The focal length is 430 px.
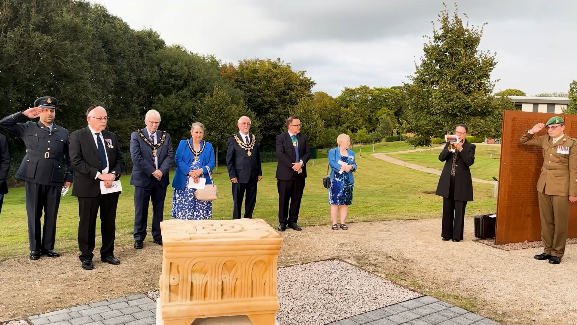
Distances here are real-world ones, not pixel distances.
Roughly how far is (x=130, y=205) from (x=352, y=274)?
394 inches

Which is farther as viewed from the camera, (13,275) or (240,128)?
(240,128)

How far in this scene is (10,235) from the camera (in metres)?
8.96

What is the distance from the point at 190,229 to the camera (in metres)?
3.35

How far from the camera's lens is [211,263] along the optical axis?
3062 millimetres

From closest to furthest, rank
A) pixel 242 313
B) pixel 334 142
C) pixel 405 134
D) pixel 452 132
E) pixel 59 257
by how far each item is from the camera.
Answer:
pixel 242 313 < pixel 59 257 < pixel 452 132 < pixel 405 134 < pixel 334 142

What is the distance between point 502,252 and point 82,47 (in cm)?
2377

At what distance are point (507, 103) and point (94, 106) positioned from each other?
116 ft

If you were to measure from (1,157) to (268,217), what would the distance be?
20.1 feet

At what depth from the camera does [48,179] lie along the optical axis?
621 centimetres

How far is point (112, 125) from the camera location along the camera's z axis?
104 ft

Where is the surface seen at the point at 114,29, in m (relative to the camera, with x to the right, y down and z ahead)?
(-13.25, -10.13, 32.88)

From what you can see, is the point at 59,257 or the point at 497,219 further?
the point at 497,219

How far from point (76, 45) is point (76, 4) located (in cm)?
422

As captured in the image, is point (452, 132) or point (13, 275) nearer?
point (13, 275)

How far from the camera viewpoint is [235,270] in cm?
312

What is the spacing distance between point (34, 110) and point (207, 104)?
27.9m

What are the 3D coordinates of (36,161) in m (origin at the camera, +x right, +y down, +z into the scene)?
(-3.61, -0.02, 6.16)

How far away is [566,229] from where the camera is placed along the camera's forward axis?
6.68 m

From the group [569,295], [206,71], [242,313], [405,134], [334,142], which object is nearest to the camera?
[242,313]

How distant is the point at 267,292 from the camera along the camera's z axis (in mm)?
3201

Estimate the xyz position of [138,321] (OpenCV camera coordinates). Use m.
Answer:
(-1.41, 1.50, 4.06)

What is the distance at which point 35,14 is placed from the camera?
21078mm
